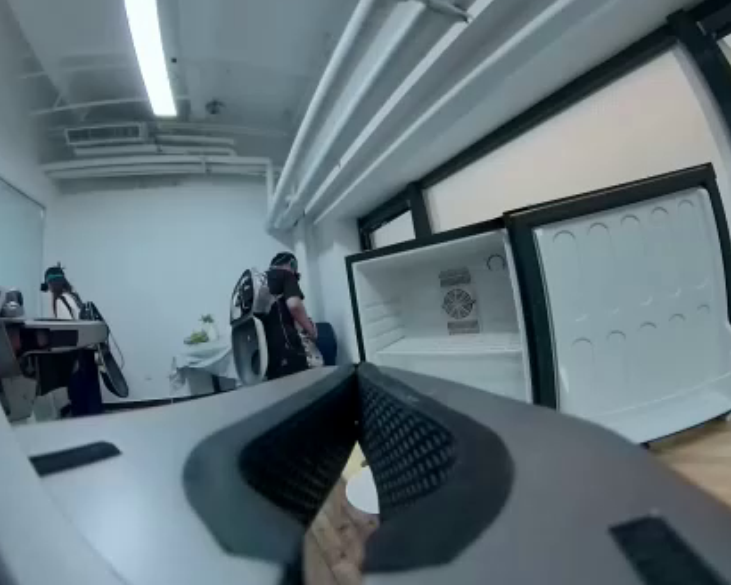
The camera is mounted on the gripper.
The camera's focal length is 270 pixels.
<question>How far is it from the fridge at (441, 305) over to the spot at pixel (320, 225)? Reply in plain English.</question>
<answer>Around 2.36 meters.</answer>
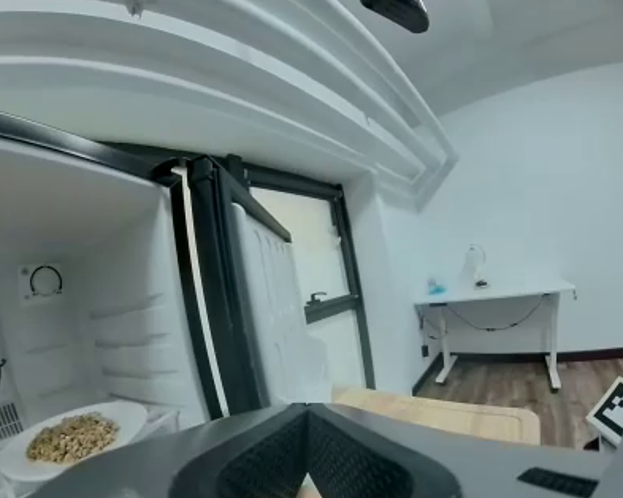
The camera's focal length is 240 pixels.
<question>How far is it from the spot at pixel (275, 222) over to the white desk at (514, 289)? Reply in plain English.</question>
<answer>Around 2.14 meters.</answer>
